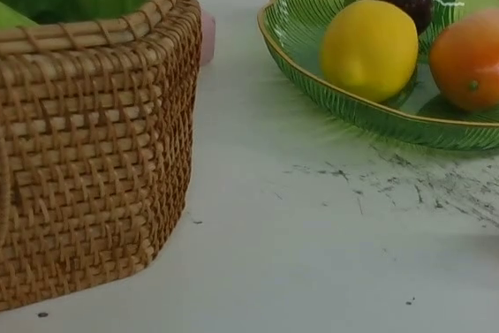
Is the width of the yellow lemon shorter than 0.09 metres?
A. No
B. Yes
B
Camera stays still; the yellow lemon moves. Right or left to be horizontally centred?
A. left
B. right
A
